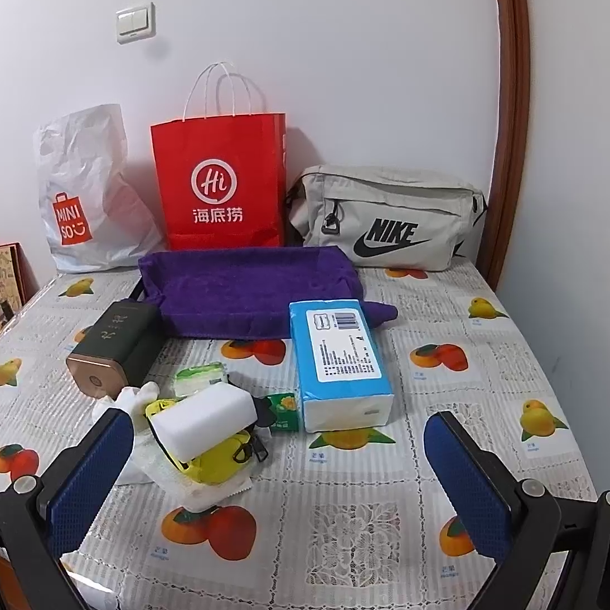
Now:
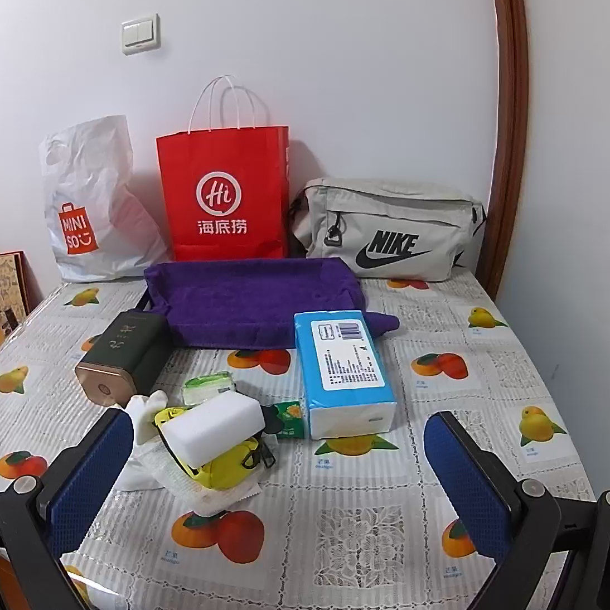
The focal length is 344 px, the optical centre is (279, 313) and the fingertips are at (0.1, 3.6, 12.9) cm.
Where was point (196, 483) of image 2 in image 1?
[186, 477]
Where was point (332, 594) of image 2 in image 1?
[324, 593]
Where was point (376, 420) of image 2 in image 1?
[372, 413]
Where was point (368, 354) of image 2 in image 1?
[365, 344]
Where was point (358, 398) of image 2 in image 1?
[354, 390]
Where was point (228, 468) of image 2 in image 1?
[219, 462]
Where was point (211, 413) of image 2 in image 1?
[202, 406]
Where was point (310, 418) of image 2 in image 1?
[305, 410]
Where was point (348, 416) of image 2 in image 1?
[343, 408]
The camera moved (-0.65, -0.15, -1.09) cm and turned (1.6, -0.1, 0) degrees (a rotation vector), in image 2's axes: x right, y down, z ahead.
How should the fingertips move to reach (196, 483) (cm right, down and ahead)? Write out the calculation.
Match in image 1: (186, 477)
Lens distortion: too large to triangulate
Estimated depth ≈ 27.0 cm
Right of the camera ≈ -7.3 cm
Down from the camera ≈ 14.9 cm
Offset = (right, down, depth) - fingertips = (-7.3, 14.9, 27.0) - (0.1, 3.6, 12.9) = (-7.4, 11.3, 14.1) cm
Is that point where the fingertips would close? no
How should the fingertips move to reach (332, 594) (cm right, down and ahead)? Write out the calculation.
Match in image 1: (324, 593)
Lens distortion: too large to triangulate
Estimated depth ≈ 20.5 cm
Right of the camera ≈ 4.2 cm
Down from the camera ≈ 22.5 cm
Offset = (right, down, depth) - fingertips = (4.2, 22.5, 20.5) - (0.1, 3.6, 12.9) = (4.1, 18.9, 7.6) cm
Is that point where the fingertips would close? no
